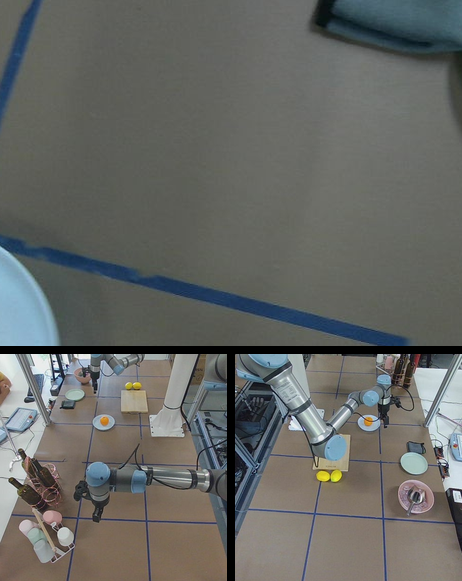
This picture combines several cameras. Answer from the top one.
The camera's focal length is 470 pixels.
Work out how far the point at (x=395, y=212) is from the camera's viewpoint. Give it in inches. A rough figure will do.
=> around 13 in
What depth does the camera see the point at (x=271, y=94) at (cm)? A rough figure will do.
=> around 34 cm
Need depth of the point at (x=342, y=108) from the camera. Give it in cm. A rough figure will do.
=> around 34 cm
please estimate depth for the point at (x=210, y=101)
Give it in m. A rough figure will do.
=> around 0.34 m
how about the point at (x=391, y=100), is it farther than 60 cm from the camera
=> no
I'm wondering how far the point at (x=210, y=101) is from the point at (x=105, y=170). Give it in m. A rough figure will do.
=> around 0.09 m
